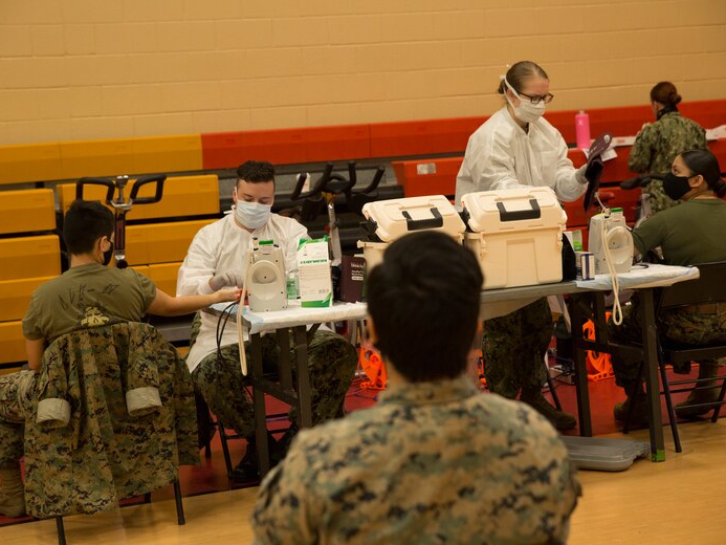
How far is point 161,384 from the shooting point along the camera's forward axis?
275 inches

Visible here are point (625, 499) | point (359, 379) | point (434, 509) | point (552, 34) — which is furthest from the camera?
point (552, 34)

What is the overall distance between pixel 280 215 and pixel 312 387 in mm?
1649

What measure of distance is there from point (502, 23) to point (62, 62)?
3.45 metres

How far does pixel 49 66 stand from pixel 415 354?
10.3 meters

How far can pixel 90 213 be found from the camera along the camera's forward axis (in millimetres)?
6919

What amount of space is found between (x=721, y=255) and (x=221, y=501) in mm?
2449

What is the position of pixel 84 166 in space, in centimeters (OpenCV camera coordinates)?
(-174, -66, 1225)

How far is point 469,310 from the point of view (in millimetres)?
2714

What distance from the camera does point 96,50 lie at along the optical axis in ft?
42.0

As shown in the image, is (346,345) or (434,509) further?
(346,345)

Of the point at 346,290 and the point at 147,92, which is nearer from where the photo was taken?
the point at 346,290

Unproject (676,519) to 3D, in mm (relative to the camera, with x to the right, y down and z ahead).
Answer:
(1066, 839, 6678)

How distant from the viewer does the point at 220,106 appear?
526 inches

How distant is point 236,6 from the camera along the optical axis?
13303mm

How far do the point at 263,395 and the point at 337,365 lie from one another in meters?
0.39

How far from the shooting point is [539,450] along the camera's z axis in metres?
2.72

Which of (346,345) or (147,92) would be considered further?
(147,92)

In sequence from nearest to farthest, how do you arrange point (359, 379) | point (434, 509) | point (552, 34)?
point (434, 509), point (359, 379), point (552, 34)

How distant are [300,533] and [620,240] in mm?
5543

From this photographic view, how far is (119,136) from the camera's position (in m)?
13.0

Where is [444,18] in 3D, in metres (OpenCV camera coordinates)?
(0.59, -1.83, 14.14)

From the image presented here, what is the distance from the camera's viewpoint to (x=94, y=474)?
674 cm
